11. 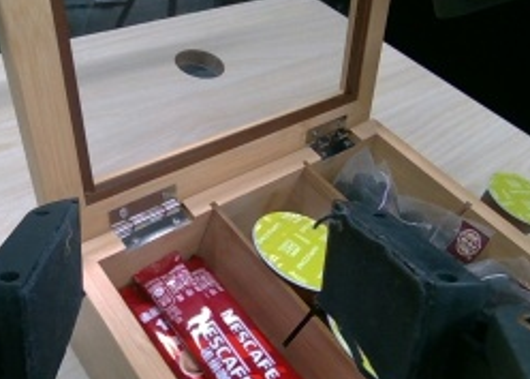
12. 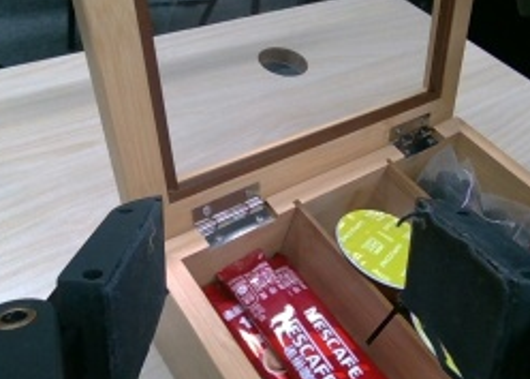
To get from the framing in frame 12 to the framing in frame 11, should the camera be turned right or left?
Right
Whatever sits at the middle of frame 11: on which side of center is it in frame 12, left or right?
Right
